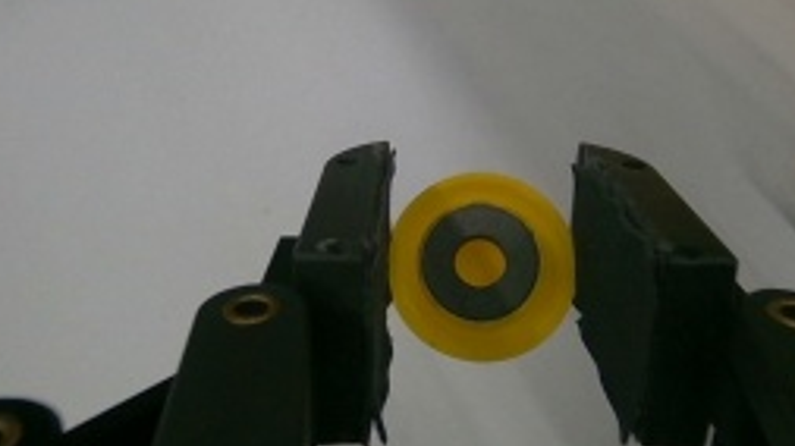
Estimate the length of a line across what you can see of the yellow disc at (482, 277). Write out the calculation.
True size: about 2.4 cm
Edge pixels: (482, 174), (482, 359)
Apparent size = 359 - 174 = 185 px
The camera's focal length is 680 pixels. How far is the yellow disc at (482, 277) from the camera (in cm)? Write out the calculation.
Distance = focal length * true size / apparent size = 680 * 2.4 / 185 = 8.8 cm
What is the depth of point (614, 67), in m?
0.203
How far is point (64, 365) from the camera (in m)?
0.173
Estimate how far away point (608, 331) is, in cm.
8.3
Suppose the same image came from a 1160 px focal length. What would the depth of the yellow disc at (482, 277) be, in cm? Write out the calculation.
Distance = focal length * true size / apparent size = 1160 * 2.4 / 185 = 15.0 cm
